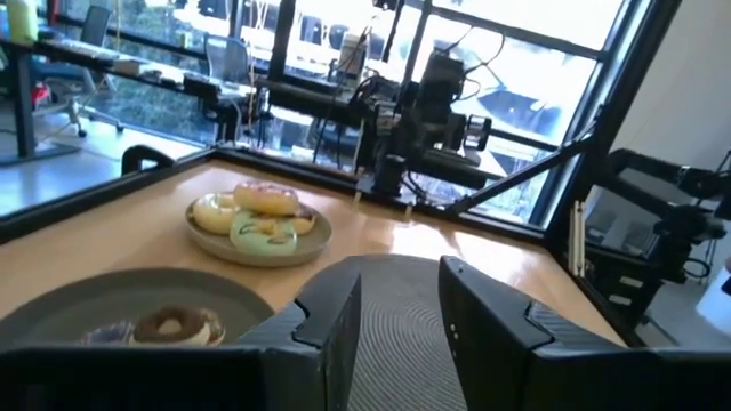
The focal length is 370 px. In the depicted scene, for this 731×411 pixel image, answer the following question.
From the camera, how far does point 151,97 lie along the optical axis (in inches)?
133.16

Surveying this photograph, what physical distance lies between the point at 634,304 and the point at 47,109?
169.73 inches

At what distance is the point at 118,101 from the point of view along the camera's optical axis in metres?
3.418

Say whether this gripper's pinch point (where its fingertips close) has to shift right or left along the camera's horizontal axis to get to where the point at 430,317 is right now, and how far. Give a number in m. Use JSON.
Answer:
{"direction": "right", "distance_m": 0.059}

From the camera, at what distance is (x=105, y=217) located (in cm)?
44.6

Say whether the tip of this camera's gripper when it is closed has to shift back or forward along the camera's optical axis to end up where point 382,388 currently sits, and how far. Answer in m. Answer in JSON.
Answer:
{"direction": "forward", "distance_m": 0.197}

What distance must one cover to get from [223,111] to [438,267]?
2016 mm

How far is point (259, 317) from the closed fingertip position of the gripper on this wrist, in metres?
0.263

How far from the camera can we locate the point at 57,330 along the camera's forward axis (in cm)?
27.3

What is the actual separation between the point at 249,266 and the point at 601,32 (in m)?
3.032

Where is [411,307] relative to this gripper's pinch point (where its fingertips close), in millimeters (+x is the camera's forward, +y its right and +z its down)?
(320, 40, 95)

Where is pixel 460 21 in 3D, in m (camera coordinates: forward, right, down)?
(2.518, 0.629, -1.291)

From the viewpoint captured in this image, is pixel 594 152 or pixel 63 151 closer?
pixel 594 152

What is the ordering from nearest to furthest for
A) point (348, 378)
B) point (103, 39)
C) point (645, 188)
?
point (348, 378) → point (645, 188) → point (103, 39)

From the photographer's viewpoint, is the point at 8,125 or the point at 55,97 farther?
the point at 55,97

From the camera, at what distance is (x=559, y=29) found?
8.331 ft

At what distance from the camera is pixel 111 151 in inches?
126.27

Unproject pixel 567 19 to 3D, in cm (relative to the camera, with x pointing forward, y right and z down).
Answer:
(251.8, 136.2, -130.4)

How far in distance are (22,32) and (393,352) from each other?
282.3 cm

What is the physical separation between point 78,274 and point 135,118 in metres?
3.777

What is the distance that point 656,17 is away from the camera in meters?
0.604

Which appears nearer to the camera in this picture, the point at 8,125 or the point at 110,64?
the point at 110,64

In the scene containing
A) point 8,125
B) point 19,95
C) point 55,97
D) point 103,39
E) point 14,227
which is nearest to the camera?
point 14,227

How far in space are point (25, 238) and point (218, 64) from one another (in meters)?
2.677

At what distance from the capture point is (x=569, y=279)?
0.628 metres

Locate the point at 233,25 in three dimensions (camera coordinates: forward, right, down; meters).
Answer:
(2.892, -1.066, -1.449)

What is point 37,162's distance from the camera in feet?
8.768
